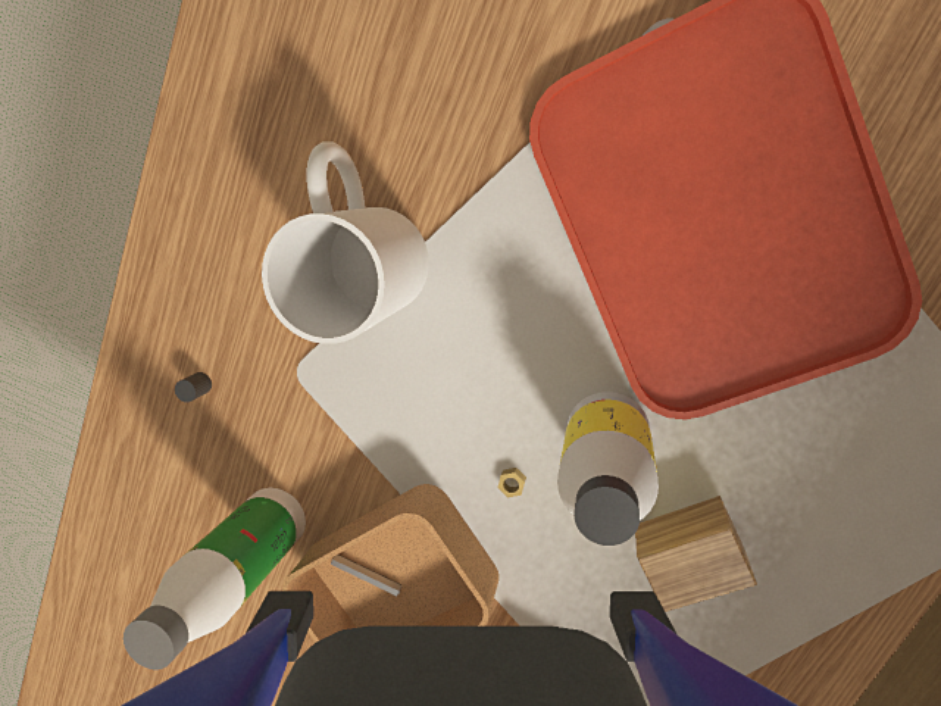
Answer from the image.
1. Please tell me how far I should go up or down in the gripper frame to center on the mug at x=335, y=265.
6.5 centimeters up relative to the gripper axis.
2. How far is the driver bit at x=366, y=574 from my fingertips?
Distance is 33.9 centimeters.
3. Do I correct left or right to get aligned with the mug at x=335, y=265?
Confirmed: left.
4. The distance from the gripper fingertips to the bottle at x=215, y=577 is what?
I estimate 28.5 centimeters.
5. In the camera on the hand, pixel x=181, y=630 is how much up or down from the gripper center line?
Looks like 12.5 centimeters down.
